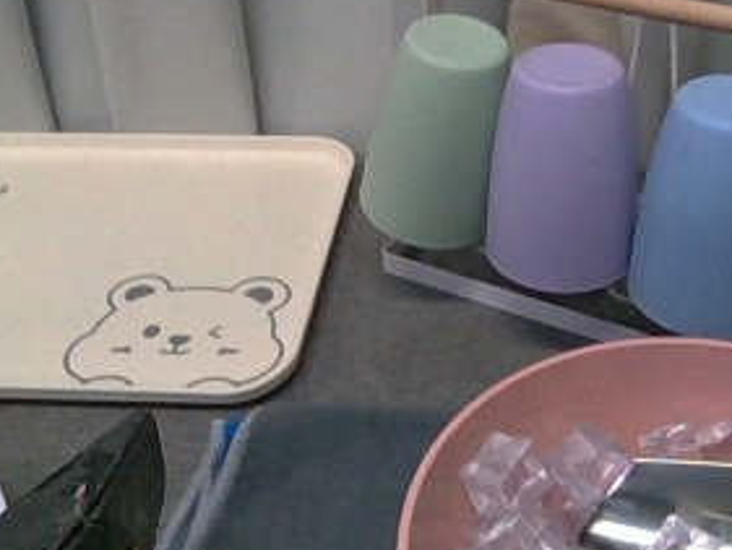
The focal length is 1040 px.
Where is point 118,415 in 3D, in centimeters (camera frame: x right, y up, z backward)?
(-12.3, -7.0, -54.6)

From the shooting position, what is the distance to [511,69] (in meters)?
0.488

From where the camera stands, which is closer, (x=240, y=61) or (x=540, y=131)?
(x=540, y=131)

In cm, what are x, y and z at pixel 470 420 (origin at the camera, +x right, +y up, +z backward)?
(3.8, -5.2, -37.5)

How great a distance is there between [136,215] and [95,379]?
162mm

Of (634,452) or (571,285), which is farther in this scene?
(571,285)

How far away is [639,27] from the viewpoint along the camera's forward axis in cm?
54.0

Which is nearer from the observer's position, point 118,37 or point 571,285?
point 571,285

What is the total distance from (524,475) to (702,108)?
18.2cm

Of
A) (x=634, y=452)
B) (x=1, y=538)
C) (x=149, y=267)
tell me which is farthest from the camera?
(x=149, y=267)

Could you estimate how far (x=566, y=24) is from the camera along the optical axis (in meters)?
0.562

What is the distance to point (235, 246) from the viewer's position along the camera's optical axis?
659 millimetres

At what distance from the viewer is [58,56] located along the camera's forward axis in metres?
0.748

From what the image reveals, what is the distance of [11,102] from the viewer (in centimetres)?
76.3

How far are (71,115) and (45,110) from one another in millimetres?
18

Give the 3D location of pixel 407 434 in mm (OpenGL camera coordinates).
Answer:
(20, -74, -492)

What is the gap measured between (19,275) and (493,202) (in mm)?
302

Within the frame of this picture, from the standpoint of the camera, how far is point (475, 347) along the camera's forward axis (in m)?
0.568

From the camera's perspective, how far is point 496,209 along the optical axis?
0.518 metres

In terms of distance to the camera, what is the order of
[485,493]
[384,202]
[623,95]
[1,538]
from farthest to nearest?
[384,202], [623,95], [485,493], [1,538]

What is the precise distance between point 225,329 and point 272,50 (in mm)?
230

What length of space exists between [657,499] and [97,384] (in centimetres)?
31.4

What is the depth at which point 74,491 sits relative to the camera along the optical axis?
89 millimetres
